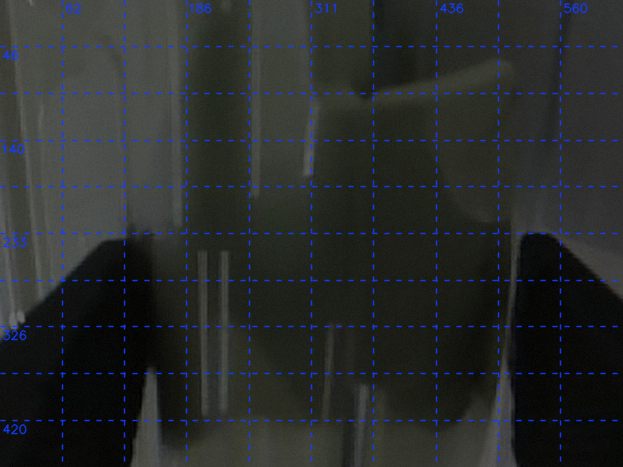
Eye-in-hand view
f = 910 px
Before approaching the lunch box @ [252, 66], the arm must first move 0.7 cm to the left and 3.9 cm up.
